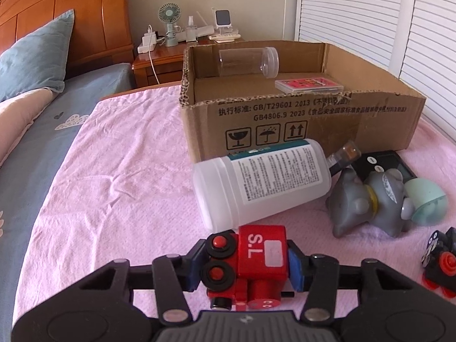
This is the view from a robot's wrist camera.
Is it the wooden nightstand at pixel (167, 60) or the pink bedspread at pixel (120, 197) that's farther from the camera? Answer: The wooden nightstand is further.
How far into the scene is the white bottle at pixel (246, 187), counting from the camera? Answer: Roughly 13.3 cm.
Estimate the camera's range to the brown cardboard box at pixel (232, 114). Answer: 16.9 cm.
The white bottle at pixel (246, 187) — how wide is it in reality? Answer: It measures about 4.0 cm.
